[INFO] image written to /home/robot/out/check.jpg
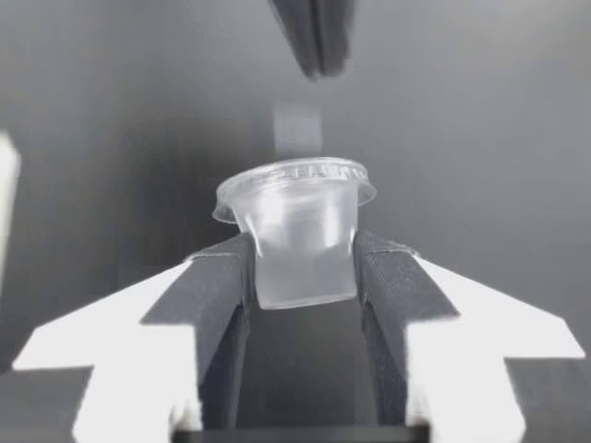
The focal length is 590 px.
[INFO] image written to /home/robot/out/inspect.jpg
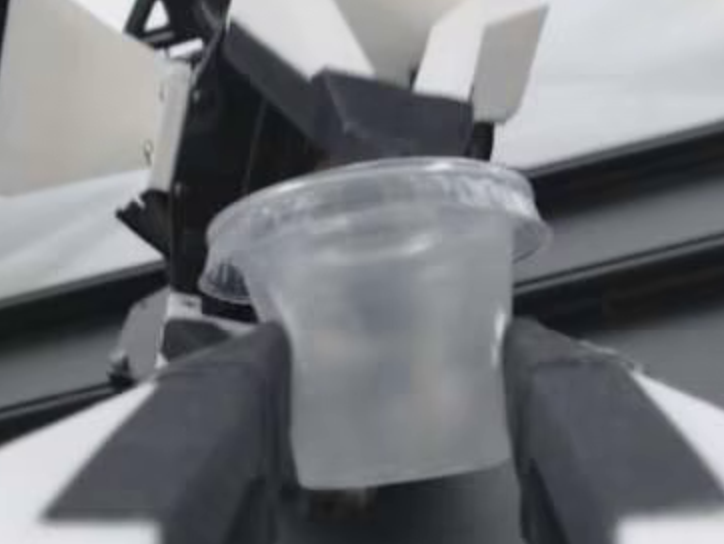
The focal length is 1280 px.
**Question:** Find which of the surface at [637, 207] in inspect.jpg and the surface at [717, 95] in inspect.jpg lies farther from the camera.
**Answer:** I'd go with the surface at [717, 95] in inspect.jpg.

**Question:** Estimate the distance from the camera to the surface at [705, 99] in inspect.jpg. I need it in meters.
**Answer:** 0.848 meters or so.

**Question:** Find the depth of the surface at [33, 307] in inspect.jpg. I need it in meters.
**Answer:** Depth: 0.794 meters.

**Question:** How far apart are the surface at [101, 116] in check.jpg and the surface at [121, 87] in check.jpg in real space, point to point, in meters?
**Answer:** About 0.016 meters apart.

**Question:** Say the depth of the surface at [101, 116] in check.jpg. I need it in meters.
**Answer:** About 0.230 meters from the camera.

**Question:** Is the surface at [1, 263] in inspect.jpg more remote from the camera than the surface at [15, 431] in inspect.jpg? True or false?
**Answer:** True

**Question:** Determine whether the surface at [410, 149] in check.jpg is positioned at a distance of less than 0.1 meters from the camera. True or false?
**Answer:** False

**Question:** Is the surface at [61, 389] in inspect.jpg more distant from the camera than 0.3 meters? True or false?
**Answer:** True

